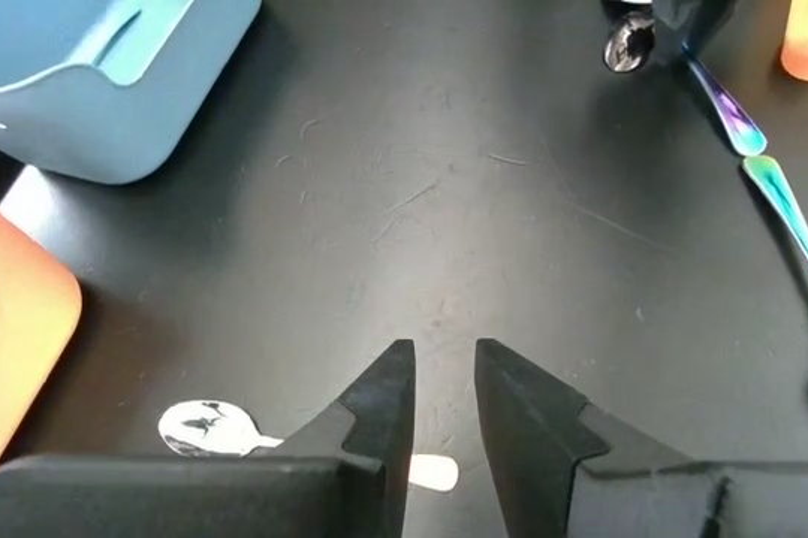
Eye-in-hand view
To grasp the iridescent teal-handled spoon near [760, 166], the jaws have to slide right.
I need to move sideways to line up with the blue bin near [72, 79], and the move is 20.1 cm to the left.
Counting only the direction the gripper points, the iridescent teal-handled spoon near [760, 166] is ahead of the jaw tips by 22.8 cm.
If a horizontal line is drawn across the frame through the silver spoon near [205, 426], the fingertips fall above it.
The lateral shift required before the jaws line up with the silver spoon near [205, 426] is 12.1 cm to the left.
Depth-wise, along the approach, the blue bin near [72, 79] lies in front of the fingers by 20.4 cm.
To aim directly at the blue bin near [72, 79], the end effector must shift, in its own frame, up.
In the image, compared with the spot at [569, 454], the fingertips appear higher.
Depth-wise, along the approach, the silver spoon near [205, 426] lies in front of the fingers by 13.4 cm.
